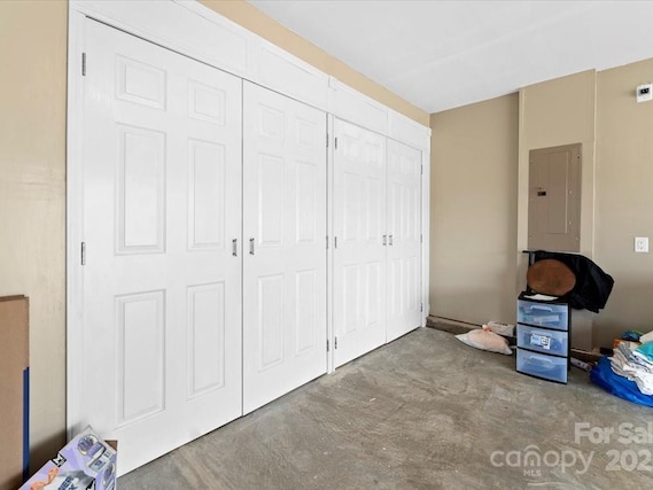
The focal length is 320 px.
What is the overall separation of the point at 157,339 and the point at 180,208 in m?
0.72

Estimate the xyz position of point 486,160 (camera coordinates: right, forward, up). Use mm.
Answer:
(1880, 3744, 1001)

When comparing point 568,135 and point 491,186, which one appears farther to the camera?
point 491,186

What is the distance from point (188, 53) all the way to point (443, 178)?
3235mm

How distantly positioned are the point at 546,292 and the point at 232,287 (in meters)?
2.87

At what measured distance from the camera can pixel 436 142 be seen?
4124mm

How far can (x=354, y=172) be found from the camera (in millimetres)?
2975

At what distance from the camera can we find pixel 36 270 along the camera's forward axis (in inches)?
53.7

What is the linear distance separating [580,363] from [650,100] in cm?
240

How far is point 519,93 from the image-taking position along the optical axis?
340cm

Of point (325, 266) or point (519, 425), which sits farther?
point (325, 266)

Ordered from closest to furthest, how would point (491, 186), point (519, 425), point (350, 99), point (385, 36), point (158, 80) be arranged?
point (158, 80) → point (519, 425) → point (385, 36) → point (350, 99) → point (491, 186)

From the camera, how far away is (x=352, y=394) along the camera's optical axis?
2.44 meters

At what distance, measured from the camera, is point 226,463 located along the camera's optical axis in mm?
1707

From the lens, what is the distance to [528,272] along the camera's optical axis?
10.5ft

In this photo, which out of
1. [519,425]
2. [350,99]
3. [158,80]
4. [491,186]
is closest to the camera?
[158,80]

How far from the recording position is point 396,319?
3609 mm

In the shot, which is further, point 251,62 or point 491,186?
point 491,186

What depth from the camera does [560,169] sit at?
316 centimetres

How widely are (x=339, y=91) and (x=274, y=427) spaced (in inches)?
105

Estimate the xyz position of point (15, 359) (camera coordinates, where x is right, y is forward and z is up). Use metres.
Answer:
(-1.24, 1.26, -0.46)

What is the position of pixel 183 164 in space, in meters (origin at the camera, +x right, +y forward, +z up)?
(-0.81, 1.78, 0.45)

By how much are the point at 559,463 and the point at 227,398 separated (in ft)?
6.28
